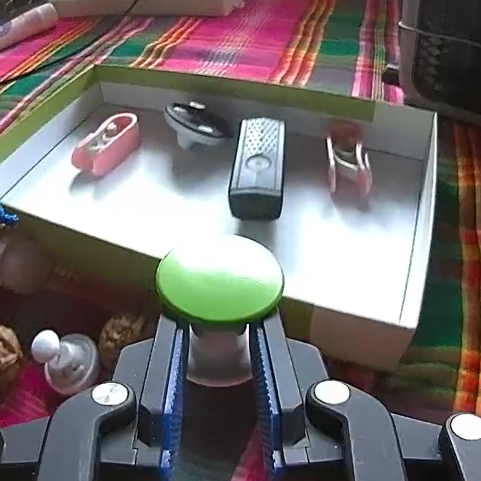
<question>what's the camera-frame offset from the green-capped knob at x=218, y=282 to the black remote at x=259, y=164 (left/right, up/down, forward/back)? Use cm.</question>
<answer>Right 2 cm, up 4 cm, forward 12 cm.</answer>
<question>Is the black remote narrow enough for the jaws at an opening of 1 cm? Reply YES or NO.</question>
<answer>NO.</answer>
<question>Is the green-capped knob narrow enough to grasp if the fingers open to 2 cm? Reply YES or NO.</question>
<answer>NO.</answer>
